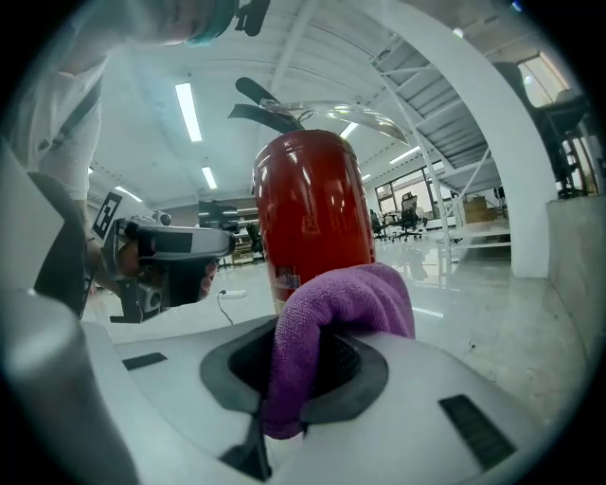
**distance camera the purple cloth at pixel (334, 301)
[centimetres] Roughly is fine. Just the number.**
8

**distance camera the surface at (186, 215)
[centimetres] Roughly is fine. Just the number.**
445

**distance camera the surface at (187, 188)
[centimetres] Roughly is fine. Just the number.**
405

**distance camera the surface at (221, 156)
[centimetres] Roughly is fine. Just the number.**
313

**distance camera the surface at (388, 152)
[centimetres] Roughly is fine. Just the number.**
379

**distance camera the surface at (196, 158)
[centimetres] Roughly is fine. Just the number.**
287

